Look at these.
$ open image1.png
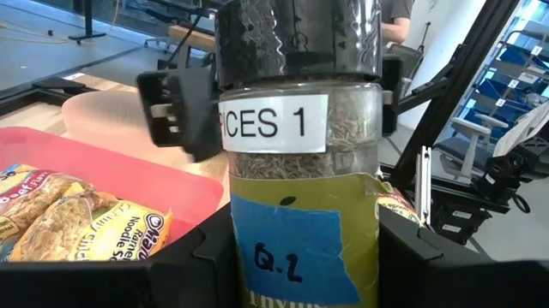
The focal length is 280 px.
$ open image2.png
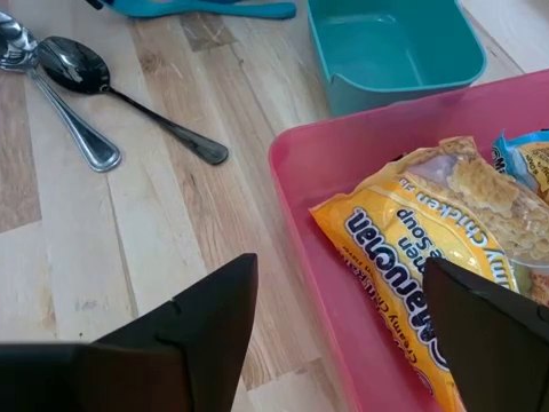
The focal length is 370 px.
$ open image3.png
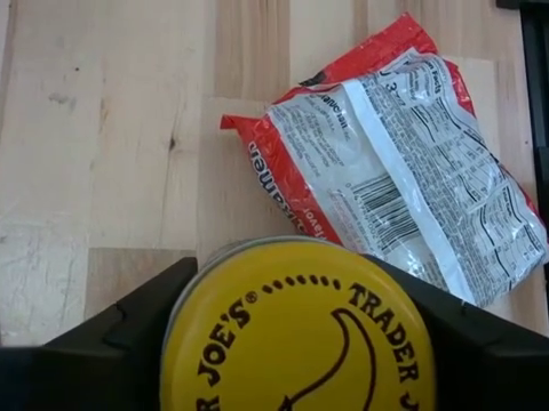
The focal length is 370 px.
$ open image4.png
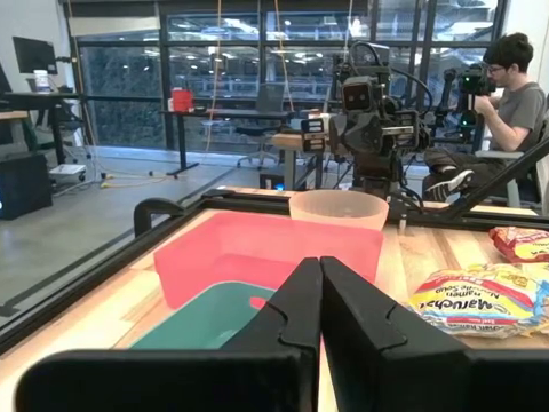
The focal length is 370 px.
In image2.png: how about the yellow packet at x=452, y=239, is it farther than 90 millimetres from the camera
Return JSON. {"result": true}
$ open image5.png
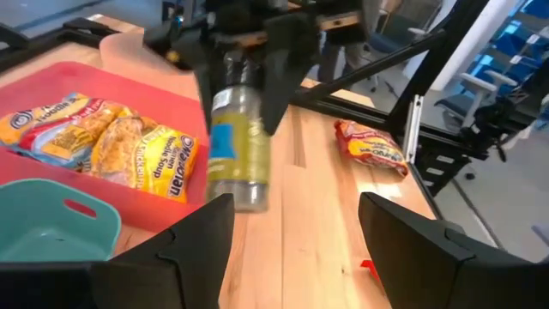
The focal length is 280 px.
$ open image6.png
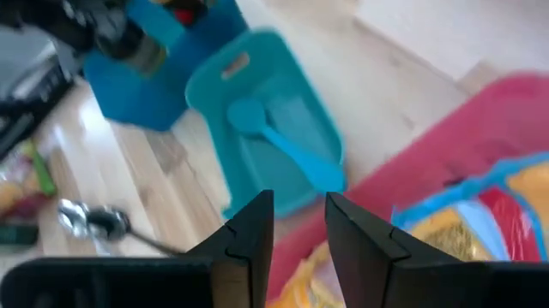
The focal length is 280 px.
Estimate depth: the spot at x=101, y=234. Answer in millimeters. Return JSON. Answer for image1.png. {"result_mm": 246}
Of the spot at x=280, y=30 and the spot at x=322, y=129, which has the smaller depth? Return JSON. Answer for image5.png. {"result": "spot at x=280, y=30"}
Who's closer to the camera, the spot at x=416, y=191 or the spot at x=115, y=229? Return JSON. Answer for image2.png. {"result": "spot at x=416, y=191"}
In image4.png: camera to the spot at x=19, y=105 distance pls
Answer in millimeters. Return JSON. {"result_mm": 3616}
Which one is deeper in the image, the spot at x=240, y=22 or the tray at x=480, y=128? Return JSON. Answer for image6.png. {"result": "spot at x=240, y=22"}
